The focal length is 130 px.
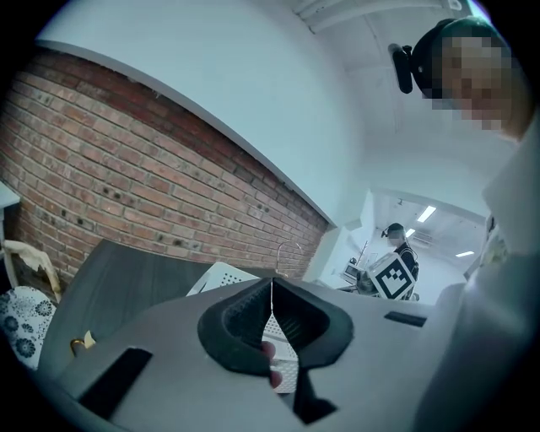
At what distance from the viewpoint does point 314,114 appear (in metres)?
0.738

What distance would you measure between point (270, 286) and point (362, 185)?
6.283 ft

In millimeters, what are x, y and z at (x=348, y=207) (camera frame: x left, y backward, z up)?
(-1001, -1504, 94)

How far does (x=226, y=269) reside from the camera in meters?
0.370

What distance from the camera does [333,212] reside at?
130.6cm

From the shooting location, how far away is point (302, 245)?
1.325m

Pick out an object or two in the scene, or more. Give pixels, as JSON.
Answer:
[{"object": "marker cube", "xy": [395, 275]}]

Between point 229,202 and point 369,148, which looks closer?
point 229,202

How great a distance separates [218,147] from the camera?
571 mm

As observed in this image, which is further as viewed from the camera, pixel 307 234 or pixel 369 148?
pixel 369 148

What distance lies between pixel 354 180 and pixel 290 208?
1183mm

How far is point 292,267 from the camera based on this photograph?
1317 mm

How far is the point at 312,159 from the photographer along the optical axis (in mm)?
845

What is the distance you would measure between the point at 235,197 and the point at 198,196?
0.206m

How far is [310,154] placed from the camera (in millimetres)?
822

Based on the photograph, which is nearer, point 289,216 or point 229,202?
point 229,202

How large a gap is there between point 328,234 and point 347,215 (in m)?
0.338

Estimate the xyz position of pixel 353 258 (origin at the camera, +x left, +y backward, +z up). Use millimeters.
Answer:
(-2055, -2737, -1076)
